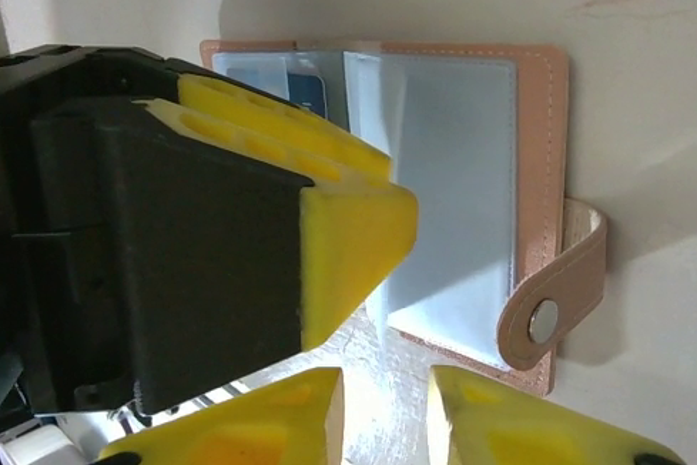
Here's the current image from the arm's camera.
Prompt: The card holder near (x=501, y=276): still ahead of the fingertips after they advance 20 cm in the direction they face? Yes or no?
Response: no

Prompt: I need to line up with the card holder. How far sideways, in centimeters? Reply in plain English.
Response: Looks like 3.3 cm right.

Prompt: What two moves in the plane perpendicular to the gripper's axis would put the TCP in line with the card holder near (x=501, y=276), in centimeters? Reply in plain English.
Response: Move the gripper 3.3 cm right and 2.0 cm down.

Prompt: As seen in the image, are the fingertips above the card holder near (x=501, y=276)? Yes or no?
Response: No.

